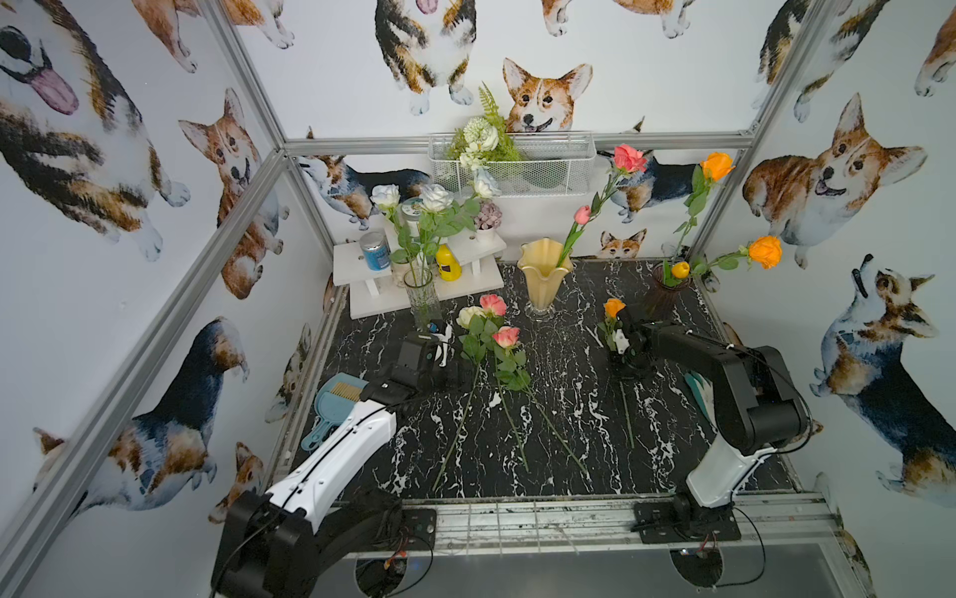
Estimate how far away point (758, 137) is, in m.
0.932
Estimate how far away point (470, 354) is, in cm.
101.0
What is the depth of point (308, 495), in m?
0.430
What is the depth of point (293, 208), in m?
1.026
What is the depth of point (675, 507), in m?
0.695
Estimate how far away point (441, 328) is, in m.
0.755
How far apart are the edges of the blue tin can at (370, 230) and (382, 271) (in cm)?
11.0
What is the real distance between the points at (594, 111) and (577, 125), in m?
0.051
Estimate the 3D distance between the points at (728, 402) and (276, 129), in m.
1.079
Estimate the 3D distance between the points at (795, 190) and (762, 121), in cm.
19.3
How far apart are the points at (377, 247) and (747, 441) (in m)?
0.848
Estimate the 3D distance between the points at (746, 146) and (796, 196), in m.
0.191
